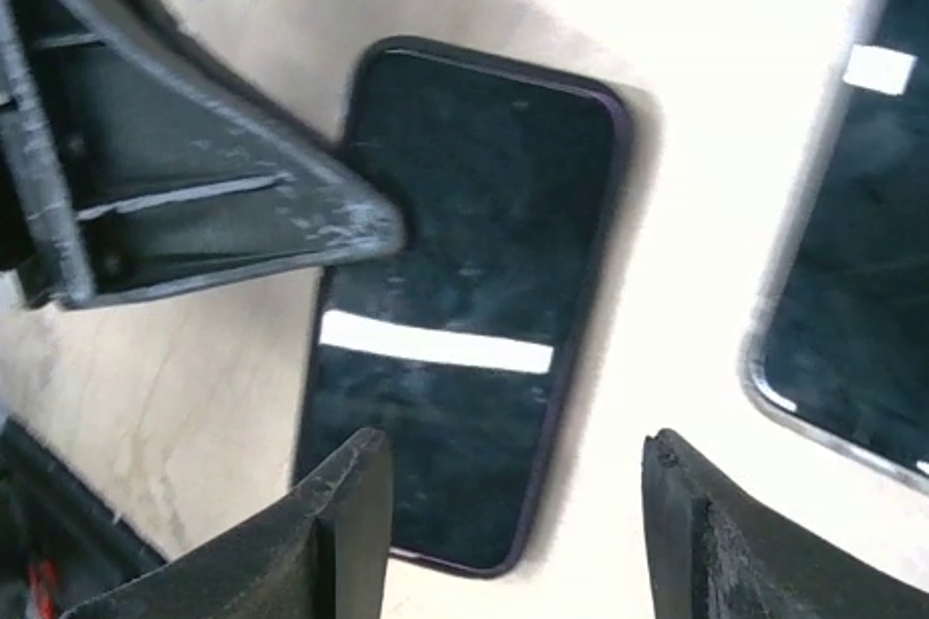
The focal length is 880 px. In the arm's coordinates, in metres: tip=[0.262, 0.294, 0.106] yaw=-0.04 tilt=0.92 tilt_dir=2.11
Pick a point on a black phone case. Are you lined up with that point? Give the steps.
Black phone case: at (449, 53)
Where the gripper would land, going straight down: (737, 367)
Gap right in the picture ≈ -0.075 m
Gap up in the picture ≈ 0.082 m
Picture right, in the arm's axes = (cos(yaw), sin(yaw)) = (cos(-0.04), sin(-0.04)) = (0.999, -0.040)
Picture up, in the arm's axes = (-sin(yaw), cos(yaw)) = (0.040, 0.999)
Move = gap right · picture right + gap up · picture up = -0.075 · (0.999, -0.040) + 0.082 · (0.040, 0.999) = (-0.072, 0.085) m
Goal = tip + move = (0.262, 0.294) + (-0.072, 0.085) = (0.190, 0.379) m
Distance to move = √((-0.072)² + 0.085²) = 0.111 m
Lined up (within 0.02 m)? 0.111 ≥ 0.02, so no
